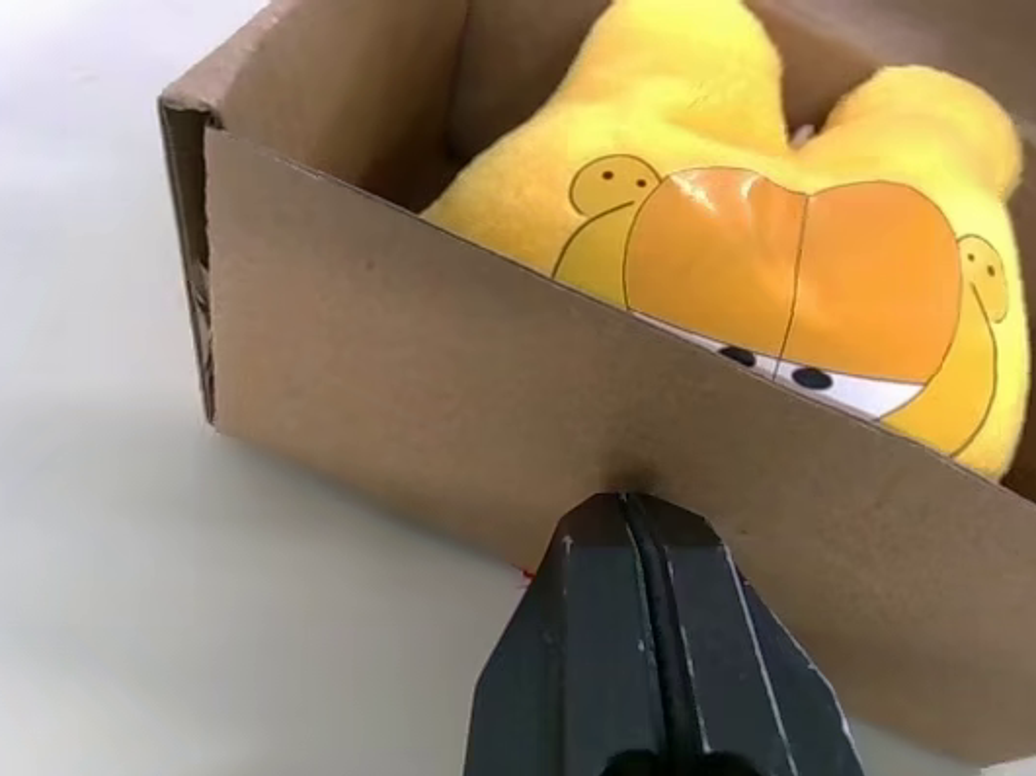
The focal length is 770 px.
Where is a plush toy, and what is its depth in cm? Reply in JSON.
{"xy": [843, 262], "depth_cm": 10.2}
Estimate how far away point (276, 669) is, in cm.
10.4
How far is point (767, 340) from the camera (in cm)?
9.8
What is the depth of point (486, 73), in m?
0.15
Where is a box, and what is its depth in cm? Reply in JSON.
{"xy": [383, 351], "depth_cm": 8.9}
